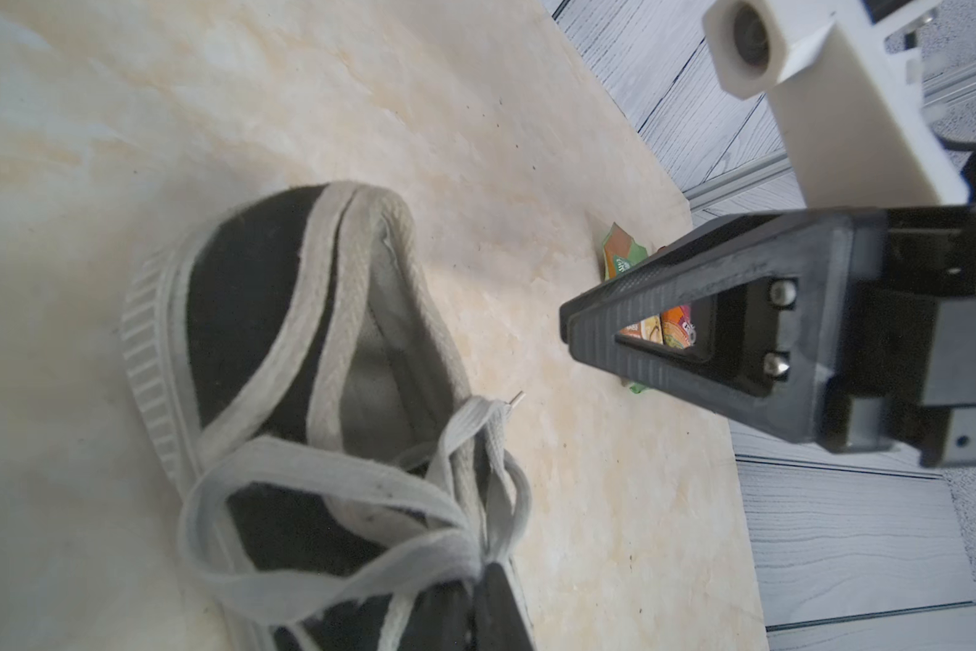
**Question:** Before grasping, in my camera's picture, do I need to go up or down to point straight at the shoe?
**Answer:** up

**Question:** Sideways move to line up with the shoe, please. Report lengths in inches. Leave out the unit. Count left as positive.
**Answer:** +1.4

